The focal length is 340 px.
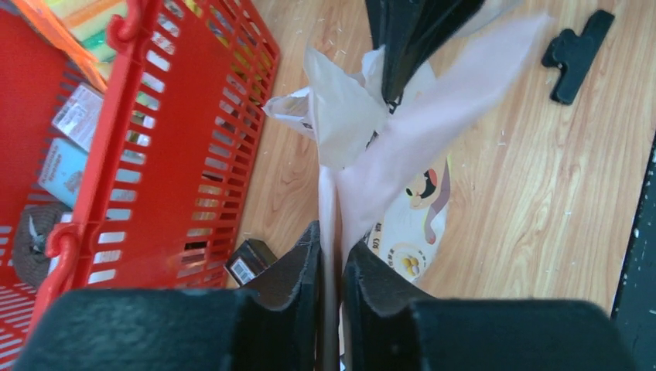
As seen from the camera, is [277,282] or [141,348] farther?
[277,282]

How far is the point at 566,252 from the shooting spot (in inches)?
12.92

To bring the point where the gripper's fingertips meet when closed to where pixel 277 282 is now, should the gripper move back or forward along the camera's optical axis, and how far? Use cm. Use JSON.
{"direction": "back", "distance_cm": 6.5}

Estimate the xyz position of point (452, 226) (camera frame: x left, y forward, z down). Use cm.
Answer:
(-13.1, 36.7, 4.1)

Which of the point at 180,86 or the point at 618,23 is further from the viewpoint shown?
the point at 618,23

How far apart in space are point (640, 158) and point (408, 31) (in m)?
0.301

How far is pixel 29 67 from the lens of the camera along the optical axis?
41.1 centimetres

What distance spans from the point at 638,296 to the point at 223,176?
0.431 m

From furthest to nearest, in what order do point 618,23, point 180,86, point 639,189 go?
point 618,23 > point 639,189 > point 180,86

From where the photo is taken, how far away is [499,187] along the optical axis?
1.169ft

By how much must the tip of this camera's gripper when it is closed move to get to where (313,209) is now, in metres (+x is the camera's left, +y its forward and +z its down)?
(0.024, 0.273, 0.008)

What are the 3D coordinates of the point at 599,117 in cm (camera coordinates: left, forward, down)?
(-26.9, 33.4, -7.2)

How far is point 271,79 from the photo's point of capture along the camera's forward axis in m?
0.447

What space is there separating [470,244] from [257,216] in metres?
0.266

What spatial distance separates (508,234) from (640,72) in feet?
0.671

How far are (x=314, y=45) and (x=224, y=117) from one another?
6.84 inches

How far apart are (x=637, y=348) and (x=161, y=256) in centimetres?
44.4

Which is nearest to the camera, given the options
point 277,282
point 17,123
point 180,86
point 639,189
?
point 277,282

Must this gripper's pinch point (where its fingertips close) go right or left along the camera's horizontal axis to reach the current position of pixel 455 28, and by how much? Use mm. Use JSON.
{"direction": "right", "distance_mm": 76}

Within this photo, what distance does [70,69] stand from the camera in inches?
17.65

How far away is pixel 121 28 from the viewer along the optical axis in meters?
0.221

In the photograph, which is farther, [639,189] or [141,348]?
[639,189]

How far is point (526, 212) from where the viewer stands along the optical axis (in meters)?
0.345

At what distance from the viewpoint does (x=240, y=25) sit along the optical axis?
365mm

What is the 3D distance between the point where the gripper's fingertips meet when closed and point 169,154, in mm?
212

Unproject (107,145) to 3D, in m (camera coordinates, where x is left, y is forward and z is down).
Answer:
(0.155, 0.226, -0.029)

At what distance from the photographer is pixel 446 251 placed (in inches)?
14.38
